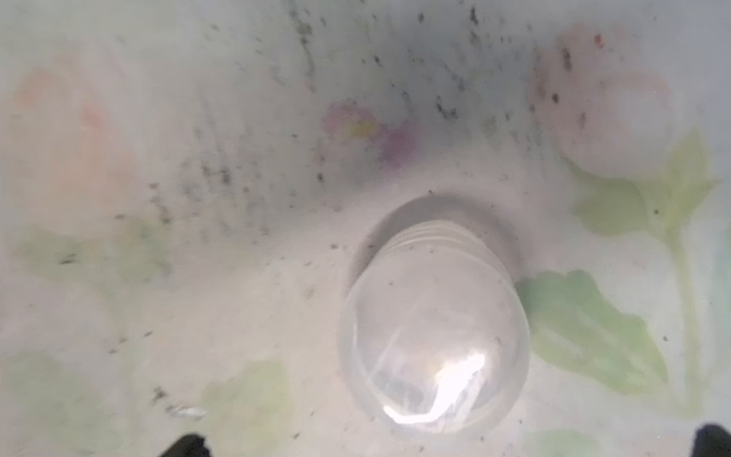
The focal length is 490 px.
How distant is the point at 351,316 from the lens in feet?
0.503

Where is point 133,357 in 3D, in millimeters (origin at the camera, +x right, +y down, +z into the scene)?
(-71, 36, 172)

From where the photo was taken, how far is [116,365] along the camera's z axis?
17.4 cm

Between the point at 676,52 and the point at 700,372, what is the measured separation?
0.283 ft

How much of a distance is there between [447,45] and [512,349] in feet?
0.276

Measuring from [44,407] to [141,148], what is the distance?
89mm

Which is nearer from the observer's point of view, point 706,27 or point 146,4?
point 706,27

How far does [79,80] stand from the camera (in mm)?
152

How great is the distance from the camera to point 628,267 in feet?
0.434

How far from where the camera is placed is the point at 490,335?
0.146 meters

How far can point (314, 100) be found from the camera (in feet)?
0.457

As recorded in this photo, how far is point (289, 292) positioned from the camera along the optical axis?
0.511 ft

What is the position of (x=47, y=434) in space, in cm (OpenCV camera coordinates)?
(-10.1, 6.1, 18.5)

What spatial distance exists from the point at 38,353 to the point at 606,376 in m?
0.177

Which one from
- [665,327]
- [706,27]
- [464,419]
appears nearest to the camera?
[706,27]

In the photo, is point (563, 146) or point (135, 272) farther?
point (135, 272)

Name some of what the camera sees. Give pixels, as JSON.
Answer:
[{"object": "clear lid", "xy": [433, 323]}]

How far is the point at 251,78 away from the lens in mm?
142
